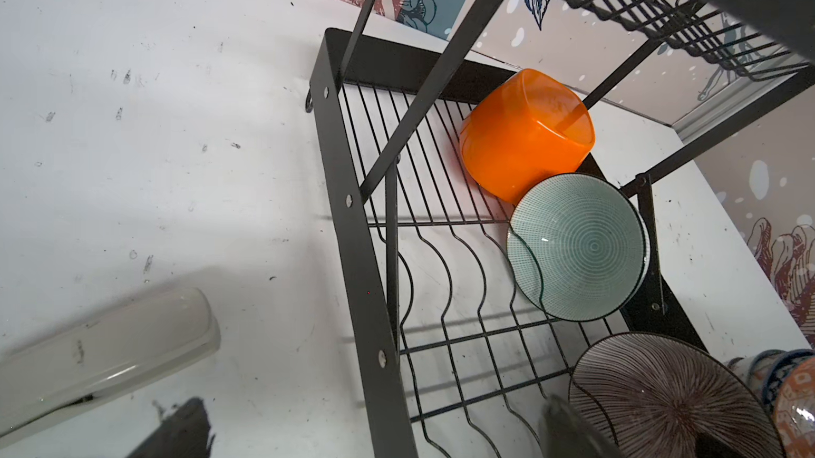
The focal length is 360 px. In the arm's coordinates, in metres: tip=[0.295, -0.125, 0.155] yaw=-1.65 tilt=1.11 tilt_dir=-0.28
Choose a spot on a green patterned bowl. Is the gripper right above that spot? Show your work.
Green patterned bowl: pixel (576, 235)
Where the gripper would land: (272, 445)
Error right in the picture ≈ 0.225 m
Error up in the picture ≈ 0.143 m
Picture right, in the arm's axes = (cos(yaw), sin(yaw)) = (cos(-1.65), sin(-1.65)) = (-0.079, -0.997)
Picture up, in the arm's axes = (-sin(yaw), cos(yaw)) = (0.997, -0.079)
Move = error right × picture right + error up × picture up = 0.225 × (-0.079, -0.997) + 0.143 × (0.997, -0.079) = (0.125, -0.236) m
Goal = tip + move = (0.295, -0.125) + (0.125, -0.236) = (0.420, -0.361) m
Distance to move = √(0.125² + (-0.236)²) = 0.267 m
Lined up (within 0.02 m)? 0.267 ≥ 0.02, so no
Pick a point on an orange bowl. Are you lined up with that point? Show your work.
Orange bowl: pixel (527, 136)
Where the gripper would land: (272, 445)
Error right in the picture ≈ 0.172 m
Error up in the picture ≈ 0.212 m
Picture right, in the arm's axes = (cos(yaw), sin(yaw)) = (cos(-1.65), sin(-1.65)) = (-0.079, -0.997)
Picture up, in the arm's axes = (-sin(yaw), cos(yaw)) = (0.997, -0.079)
Move = error right × picture right + error up × picture up = 0.172 × (-0.079, -0.997) + 0.212 × (0.997, -0.079) = (0.198, -0.188) m
Goal = tip + move = (0.295, -0.125) + (0.198, -0.188) = (0.493, -0.313) m
Distance to move = √(0.198² + (-0.188)²) = 0.273 m
Lined up (within 0.02 m)? 0.273 ≥ 0.02, so no
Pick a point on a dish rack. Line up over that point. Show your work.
Dish rack: pixel (464, 356)
Where the gripper would land: (272, 445)
Error right in the picture ≈ 0.139 m
Error up in the picture ≈ 0.057 m
Picture right, in the arm's axes = (cos(yaw), sin(yaw)) = (cos(-1.65), sin(-1.65)) = (-0.079, -0.997)
Picture up, in the arm's axes = (-sin(yaw), cos(yaw)) = (0.997, -0.079)
Move = error right × picture right + error up × picture up = 0.139 × (-0.079, -0.997) + 0.057 × (0.997, -0.079) = (0.046, -0.143) m
Goal = tip + move = (0.295, -0.125) + (0.046, -0.143) = (0.341, -0.268) m
Distance to move = √(0.046² + (-0.143)²) = 0.150 m
Lined up before the move (within 0.02 m)? 0.150 ≥ 0.02, so no
